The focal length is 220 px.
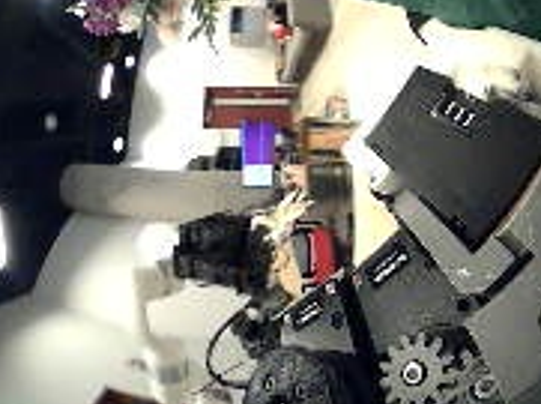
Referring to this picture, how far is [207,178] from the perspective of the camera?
2.64 metres

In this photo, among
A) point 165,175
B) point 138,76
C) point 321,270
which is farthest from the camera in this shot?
point 138,76

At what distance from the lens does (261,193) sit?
2.77 meters

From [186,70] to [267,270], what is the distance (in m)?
4.67

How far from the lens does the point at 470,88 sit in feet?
0.98

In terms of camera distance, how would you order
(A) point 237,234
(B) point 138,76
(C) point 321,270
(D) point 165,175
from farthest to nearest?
(B) point 138,76
(D) point 165,175
(C) point 321,270
(A) point 237,234

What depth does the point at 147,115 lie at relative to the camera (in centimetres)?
381.4

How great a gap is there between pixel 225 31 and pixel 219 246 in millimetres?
5021

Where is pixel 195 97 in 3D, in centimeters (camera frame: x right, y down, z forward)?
(-147.7, -196.2, 391.9)

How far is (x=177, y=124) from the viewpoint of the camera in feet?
12.97

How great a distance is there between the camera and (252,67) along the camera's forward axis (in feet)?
13.10

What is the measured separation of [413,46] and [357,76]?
1.086 feet

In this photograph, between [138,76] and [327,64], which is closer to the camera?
[327,64]

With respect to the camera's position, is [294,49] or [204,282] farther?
[294,49]

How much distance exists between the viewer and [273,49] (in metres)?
3.99

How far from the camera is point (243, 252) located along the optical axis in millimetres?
310

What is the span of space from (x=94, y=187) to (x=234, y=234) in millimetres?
3132

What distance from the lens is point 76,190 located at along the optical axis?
8.147 feet

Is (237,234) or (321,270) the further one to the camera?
(321,270)

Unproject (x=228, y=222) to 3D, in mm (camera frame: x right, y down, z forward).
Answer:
(-60, 31, 330)

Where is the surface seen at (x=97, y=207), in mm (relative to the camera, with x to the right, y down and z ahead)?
(-2251, 215, 2567)

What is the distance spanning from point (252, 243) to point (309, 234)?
6.522 feet

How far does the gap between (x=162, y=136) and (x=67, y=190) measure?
2018mm
